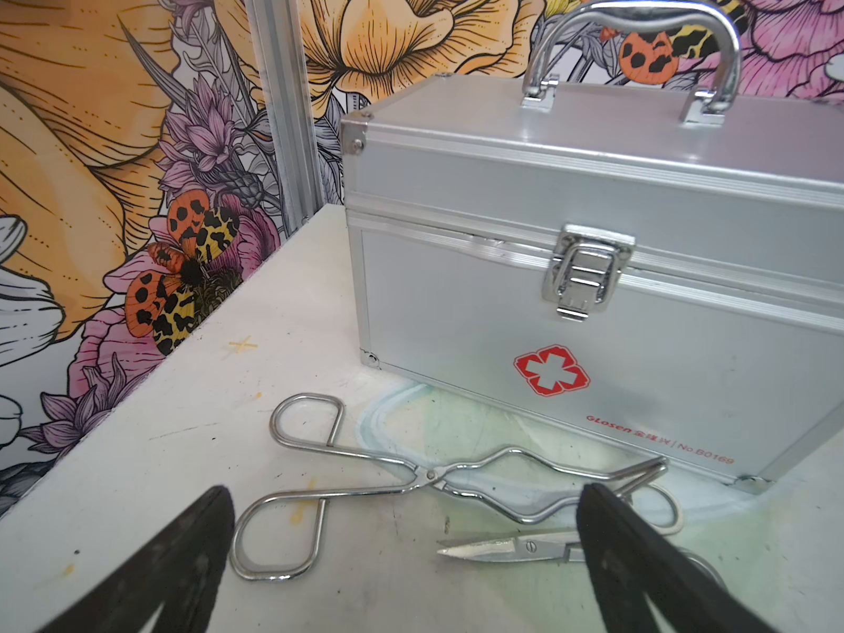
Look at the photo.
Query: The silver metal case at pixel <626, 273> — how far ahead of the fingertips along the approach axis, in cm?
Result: Estimated 8.4 cm.
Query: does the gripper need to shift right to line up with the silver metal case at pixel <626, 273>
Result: yes
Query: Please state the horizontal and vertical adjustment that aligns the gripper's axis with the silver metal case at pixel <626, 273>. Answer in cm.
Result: Move the gripper 9.6 cm to the right and 2.9 cm up.
